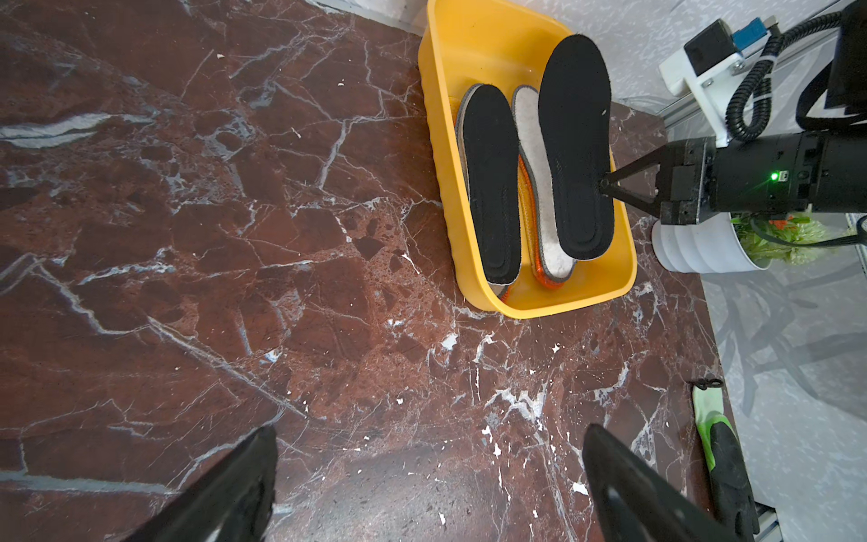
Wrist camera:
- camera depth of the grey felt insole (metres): 0.39
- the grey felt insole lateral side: right
